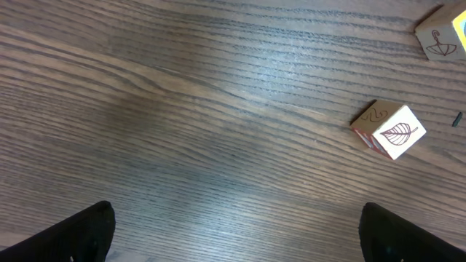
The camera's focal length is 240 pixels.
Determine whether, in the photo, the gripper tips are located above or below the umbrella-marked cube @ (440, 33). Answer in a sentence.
The gripper tips appear below the umbrella-marked cube @ (440, 33) in the photo.
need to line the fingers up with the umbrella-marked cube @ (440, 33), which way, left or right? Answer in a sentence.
The umbrella-marked cube @ (440, 33) lies to the gripper's right.
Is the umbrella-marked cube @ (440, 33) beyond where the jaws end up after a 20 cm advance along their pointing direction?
No.
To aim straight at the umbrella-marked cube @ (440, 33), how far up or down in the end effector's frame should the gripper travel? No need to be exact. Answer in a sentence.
The up/down offset of the umbrella-marked cube @ (440, 33) from the tool axis, in the end effector's frame, is 6 cm up.
